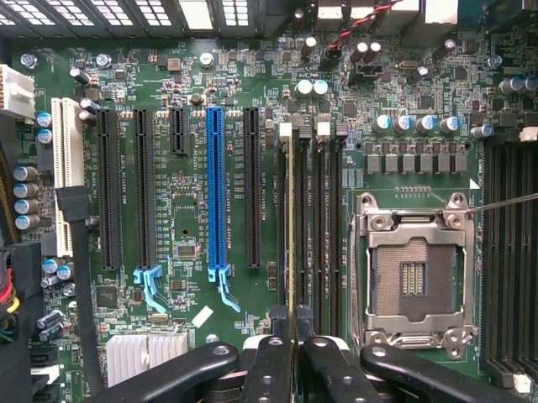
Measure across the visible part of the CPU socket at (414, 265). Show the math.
True span ≈ 8.4 cm
Endpoints: (414, 210), (414, 348)
Apparent span = 348 − 210 = 138 px
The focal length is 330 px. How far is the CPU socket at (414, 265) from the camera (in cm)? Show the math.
Depth = focal length × true span / apparent span = 330 × 8.4 / 138 = 20.1 cm
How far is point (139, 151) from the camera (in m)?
0.188
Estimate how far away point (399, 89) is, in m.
0.197
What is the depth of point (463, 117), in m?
0.199
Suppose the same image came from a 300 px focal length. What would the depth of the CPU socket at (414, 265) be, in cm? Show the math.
Depth = focal length × true span / apparent span = 300 × 8.4 / 138 = 18.3 cm
